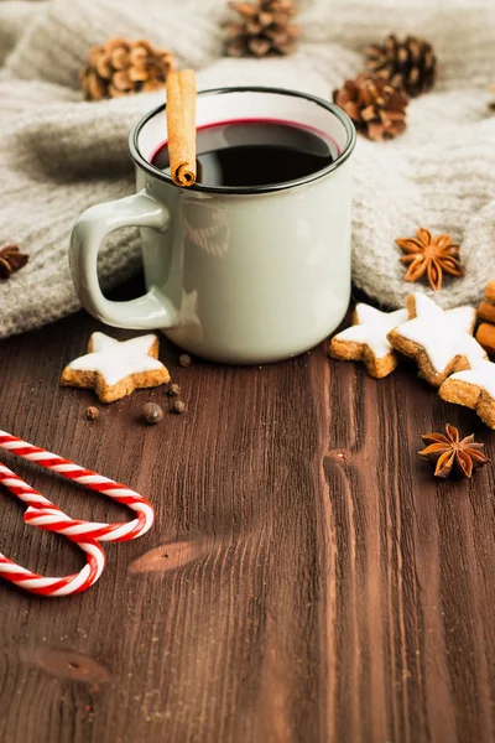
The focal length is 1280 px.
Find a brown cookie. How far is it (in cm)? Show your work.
Location: (116, 367)
Endpoints: (62, 374), (160, 362)
Apparent size = √((160 − 62)² + (374 − 362)²) = 99 px
True size ≈ 3.8 cm
Distance from the camera = focal length × true size ÷ apparent size = 1280 × 3.8 ÷ 99 = 49.1 cm
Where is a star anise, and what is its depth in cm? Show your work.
Location: (453, 452)
Endpoints: (421, 437), (489, 461)
Apparent size = √((489 − 421)² + (461 − 437)²) = 72 px
True size ≈ 2.6 cm
Distance from the camera = focal length × true size ÷ apparent size = 1280 × 2.6 ÷ 72 = 46.2 cm
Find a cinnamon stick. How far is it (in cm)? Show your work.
Location: (181, 125)
Endpoints: (180, 71), (183, 185)
Apparent size = √((183 − 180)² + (185 − 71)²) = 114 px
True size ≈ 4.2 cm
Distance from the camera = focal length × true size ÷ apparent size = 1280 × 4.2 ÷ 114 = 47.2 cm
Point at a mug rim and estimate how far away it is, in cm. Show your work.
Location: (250, 190)
Endpoints: (131, 152), (354, 135)
Apparent size = √((354 − 131)² + (152 − 135)²) = 224 px
True size ≈ 8.2 cm
Distance from the camera = focal length × true size ÷ apparent size = 1280 × 8.2 ÷ 224 = 46.9 cm
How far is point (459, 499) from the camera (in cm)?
45.2
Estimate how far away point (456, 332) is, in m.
0.50
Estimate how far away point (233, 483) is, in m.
0.46
